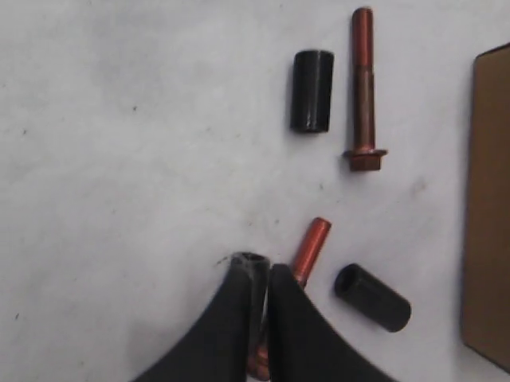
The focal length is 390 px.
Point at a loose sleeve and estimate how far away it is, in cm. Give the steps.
Pixel: (372, 298)
Endpoints: (338, 273), (406, 323)
Size in pixels = sqrt((406 - 338)^2 + (323 - 273)^2) = 84 px
Actual size: about 4.0 cm
Depth = focal length * actual size / size in pixels = 390 * 4.0 / 84 = 18.6 cm
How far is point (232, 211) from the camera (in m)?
0.185
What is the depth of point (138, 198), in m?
0.174
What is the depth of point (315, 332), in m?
0.075
